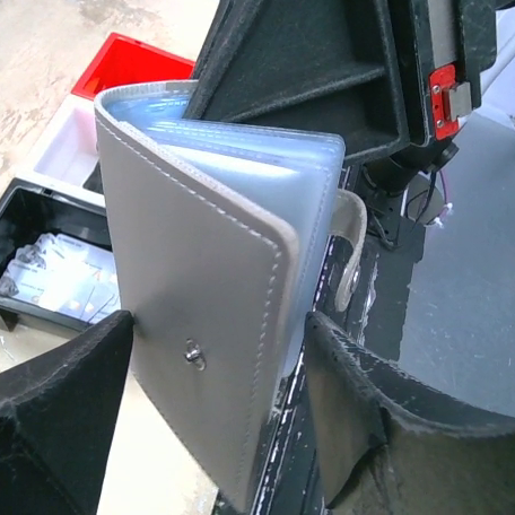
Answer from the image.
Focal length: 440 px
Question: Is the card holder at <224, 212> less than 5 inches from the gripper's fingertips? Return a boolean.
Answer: True

